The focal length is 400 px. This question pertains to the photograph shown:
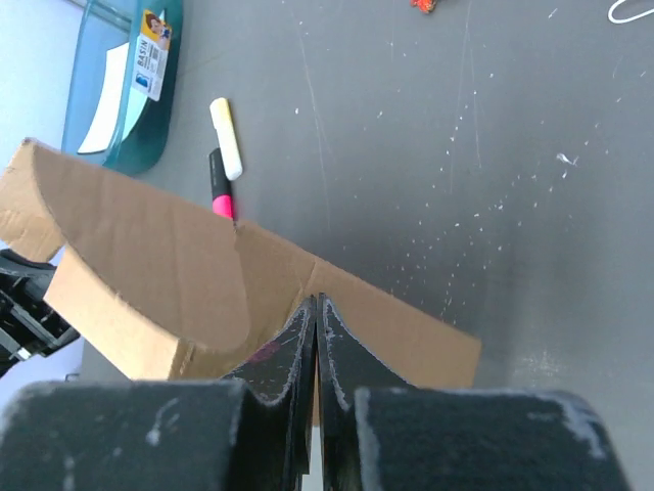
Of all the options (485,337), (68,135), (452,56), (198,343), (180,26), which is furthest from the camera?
(68,135)

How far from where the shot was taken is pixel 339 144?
388 mm

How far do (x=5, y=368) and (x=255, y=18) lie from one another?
474 millimetres

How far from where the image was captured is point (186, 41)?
626 mm

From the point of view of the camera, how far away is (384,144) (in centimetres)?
35.3

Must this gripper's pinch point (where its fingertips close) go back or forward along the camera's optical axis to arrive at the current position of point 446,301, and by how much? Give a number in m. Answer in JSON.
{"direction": "forward", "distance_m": 0.149}

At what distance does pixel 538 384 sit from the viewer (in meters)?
0.25

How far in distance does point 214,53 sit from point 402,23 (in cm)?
31.8

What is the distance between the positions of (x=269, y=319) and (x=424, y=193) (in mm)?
212

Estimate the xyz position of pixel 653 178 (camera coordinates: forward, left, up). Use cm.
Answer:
(22.7, -18.8, 4.0)

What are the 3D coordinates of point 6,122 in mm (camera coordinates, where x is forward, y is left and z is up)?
(684, 554, 219)

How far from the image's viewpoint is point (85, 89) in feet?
2.38

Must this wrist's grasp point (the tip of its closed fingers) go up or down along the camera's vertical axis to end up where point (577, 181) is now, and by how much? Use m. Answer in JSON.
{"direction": "up", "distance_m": 0.063}

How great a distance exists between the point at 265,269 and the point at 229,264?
14 millimetres

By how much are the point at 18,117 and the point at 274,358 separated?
0.85 meters

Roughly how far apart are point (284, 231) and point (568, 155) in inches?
10.36

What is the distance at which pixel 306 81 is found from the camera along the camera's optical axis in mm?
431

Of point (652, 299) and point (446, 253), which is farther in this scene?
point (446, 253)

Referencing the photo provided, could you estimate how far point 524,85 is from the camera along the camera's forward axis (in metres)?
0.28

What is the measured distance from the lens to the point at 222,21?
562 millimetres

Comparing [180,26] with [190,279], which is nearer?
[190,279]

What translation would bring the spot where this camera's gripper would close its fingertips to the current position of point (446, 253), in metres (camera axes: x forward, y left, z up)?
(0.154, -0.094, 0.017)

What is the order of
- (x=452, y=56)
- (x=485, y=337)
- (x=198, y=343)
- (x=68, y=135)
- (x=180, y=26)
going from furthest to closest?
(x=68, y=135)
(x=180, y=26)
(x=452, y=56)
(x=485, y=337)
(x=198, y=343)

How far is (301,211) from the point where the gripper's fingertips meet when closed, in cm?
26.8

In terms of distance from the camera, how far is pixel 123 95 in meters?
0.55

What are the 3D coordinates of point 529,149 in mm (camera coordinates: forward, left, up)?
(273, -139, 68)
